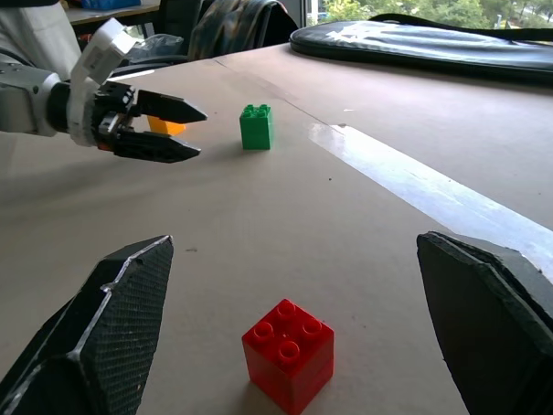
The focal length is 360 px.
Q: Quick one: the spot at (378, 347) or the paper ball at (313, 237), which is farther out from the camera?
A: I can't see the paper ball here.
Q: distance between the spot at (485, 51) and the spot at (264, 182)? A rough figure will do.
A: 415 millimeters.
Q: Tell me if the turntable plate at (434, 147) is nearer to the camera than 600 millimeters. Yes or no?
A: I can't find the turntable plate in this picture.
Q: Distance from the spot at (138, 397) to the spot at (263, 212)? A rough figure will do.
A: 227 millimeters.
